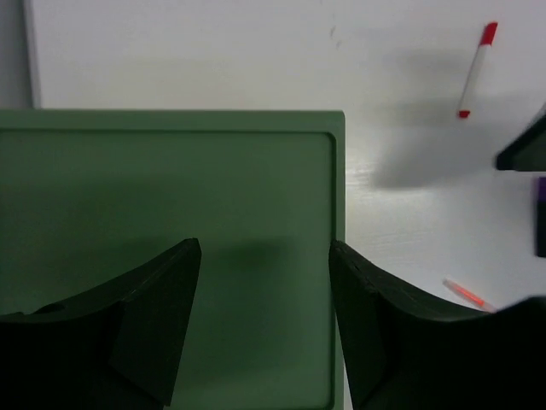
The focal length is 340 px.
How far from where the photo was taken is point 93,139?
0.180 meters

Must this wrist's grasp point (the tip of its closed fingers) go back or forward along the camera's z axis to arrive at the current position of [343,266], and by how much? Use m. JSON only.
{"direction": "back", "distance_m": 0.030}

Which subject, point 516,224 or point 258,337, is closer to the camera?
point 258,337

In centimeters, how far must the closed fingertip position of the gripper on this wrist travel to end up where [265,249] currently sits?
4.2

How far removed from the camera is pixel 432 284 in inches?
16.65

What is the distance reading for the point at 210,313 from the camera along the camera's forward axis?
189 mm

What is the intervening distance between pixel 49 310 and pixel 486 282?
1.591 feet

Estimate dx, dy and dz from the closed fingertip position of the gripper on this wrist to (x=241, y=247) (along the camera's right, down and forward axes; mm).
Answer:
(-13, 5, 40)

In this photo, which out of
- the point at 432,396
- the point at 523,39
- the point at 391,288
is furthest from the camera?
the point at 523,39

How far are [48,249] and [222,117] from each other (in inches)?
4.69

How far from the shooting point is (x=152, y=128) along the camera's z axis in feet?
0.593

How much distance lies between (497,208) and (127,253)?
1.446 feet

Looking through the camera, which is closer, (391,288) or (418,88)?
(391,288)

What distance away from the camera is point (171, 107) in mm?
398

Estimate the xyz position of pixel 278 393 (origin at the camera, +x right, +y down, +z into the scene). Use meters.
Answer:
(0.001, 0.110, 0.193)

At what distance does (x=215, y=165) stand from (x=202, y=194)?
1.8cm

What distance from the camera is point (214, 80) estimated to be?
1.312 ft

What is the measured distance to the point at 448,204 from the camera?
422 mm

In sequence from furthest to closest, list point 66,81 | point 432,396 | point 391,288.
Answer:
1. point 66,81
2. point 391,288
3. point 432,396

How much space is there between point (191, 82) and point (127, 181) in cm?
25.5

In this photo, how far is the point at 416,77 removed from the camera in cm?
41.6

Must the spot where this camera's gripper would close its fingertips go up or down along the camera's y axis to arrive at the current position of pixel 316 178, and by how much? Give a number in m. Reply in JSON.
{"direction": "up", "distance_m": 0.033}

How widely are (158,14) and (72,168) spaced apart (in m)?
0.298

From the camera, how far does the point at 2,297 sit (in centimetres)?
17.9

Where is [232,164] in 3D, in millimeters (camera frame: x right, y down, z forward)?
(-24, -23, 187)

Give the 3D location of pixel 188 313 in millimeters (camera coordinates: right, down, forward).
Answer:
(-35, 44, 135)

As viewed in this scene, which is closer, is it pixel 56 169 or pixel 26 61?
pixel 56 169
